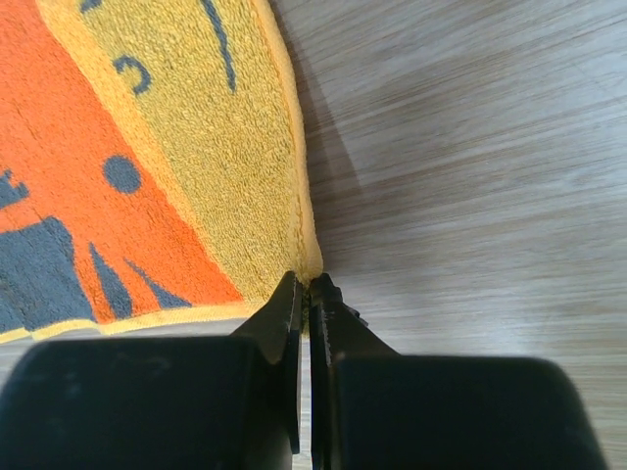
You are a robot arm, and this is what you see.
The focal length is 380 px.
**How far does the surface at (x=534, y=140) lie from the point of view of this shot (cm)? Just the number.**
10.6

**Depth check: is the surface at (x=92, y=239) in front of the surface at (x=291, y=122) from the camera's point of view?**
no

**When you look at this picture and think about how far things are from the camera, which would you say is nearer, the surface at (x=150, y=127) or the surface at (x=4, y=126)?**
surface at (x=150, y=127)

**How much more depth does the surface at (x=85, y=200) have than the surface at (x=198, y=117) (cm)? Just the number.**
4.2

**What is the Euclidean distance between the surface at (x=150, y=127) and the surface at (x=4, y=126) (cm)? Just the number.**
8.4

